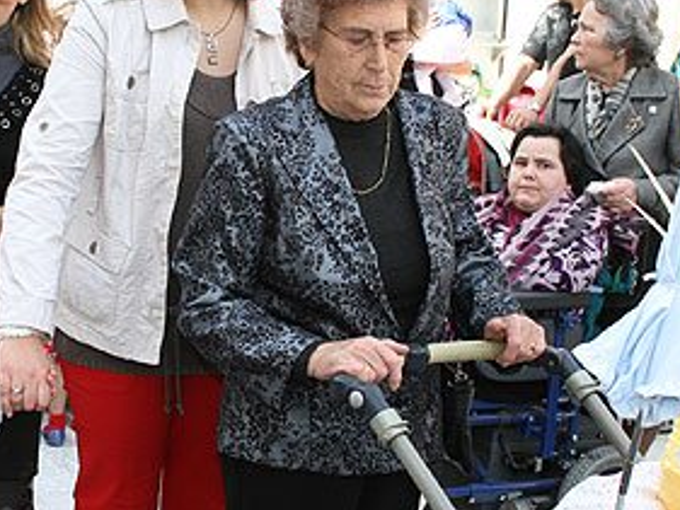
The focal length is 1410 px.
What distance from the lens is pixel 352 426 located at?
116 inches

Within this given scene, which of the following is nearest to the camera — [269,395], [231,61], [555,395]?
[269,395]

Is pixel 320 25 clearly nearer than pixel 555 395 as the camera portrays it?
Yes

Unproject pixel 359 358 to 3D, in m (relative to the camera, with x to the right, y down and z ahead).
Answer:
(0.04, 0.20, 2.73)

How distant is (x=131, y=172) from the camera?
335cm

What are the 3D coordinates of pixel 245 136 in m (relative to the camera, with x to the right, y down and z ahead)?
(-0.20, -0.25, 2.95)

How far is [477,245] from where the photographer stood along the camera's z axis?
328 centimetres

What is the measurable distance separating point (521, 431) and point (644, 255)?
84cm

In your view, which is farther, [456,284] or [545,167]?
[545,167]

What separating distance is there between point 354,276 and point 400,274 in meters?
0.13

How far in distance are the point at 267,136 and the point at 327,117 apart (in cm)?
16

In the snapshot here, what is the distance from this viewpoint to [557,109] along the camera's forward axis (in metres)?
5.87

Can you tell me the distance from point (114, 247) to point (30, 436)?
2.48 ft

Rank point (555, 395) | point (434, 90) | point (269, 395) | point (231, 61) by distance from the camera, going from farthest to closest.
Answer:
point (434, 90), point (555, 395), point (231, 61), point (269, 395)

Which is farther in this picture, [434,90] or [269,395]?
[434,90]

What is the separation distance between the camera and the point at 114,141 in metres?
3.35

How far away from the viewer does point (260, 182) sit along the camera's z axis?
2.92 meters

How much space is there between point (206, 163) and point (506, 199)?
2352 mm

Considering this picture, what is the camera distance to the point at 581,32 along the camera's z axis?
5.74m

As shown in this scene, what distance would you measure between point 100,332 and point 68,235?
0.27 m

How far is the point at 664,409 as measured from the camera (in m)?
2.71

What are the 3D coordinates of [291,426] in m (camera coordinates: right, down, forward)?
(-0.10, 0.36, 2.94)

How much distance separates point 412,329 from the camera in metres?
3.04
